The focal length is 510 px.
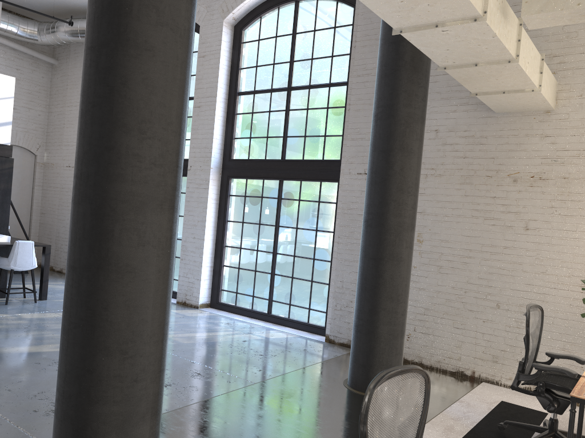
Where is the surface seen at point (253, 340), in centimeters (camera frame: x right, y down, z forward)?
(-51, 148, 659)

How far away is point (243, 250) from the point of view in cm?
823

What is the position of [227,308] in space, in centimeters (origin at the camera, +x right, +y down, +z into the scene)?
(-106, 134, 830)

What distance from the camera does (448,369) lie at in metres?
5.87

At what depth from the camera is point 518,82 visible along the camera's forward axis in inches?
175

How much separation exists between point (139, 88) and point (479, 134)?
4442mm

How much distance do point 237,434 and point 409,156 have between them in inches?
115

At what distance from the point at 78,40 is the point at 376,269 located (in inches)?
329

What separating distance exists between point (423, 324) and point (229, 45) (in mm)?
5449

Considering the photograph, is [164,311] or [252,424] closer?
[164,311]

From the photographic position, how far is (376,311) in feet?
16.0

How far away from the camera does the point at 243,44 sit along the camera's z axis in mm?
8389

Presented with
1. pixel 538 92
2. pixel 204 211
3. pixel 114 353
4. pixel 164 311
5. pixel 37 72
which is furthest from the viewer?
pixel 37 72

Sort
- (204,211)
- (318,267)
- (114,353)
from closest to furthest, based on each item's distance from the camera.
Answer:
(114,353) < (318,267) < (204,211)

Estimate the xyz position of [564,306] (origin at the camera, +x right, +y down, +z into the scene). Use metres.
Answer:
(2.79, 0.82, 5.19)

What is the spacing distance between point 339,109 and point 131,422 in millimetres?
5668

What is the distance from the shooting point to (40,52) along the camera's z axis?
11.2 metres

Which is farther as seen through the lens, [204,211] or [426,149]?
[204,211]

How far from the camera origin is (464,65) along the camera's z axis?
4.12 metres

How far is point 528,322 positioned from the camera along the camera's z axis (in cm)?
388

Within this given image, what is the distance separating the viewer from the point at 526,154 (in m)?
5.46

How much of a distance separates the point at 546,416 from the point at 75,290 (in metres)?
4.36

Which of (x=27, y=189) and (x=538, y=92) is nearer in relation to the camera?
(x=538, y=92)
